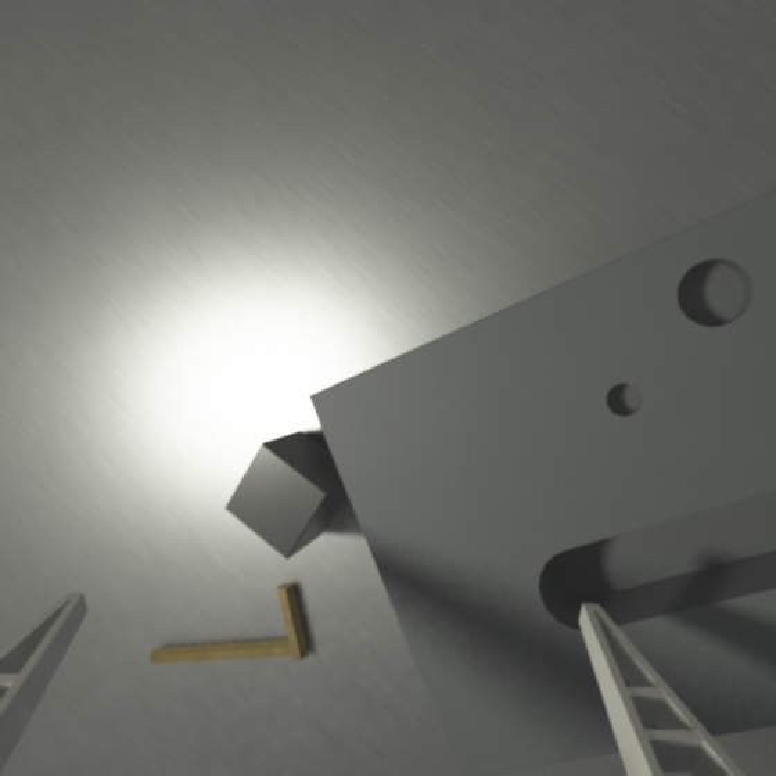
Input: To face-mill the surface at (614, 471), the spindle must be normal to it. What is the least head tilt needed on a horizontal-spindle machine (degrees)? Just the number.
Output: 90
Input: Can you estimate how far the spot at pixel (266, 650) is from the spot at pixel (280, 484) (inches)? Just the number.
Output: 2.5
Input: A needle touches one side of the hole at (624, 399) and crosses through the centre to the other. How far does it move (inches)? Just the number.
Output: 0.3
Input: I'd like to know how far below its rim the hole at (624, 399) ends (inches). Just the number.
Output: 0.2
